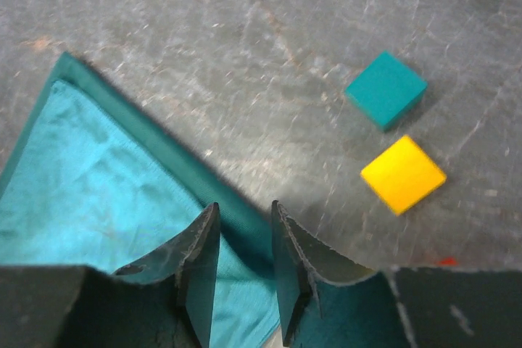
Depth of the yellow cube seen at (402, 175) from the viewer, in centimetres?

About 13.5 centimetres.

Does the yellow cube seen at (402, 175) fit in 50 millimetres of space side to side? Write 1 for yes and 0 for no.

1

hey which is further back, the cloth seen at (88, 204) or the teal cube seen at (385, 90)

The cloth.

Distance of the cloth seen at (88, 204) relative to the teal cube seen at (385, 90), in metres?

About 0.219 metres.

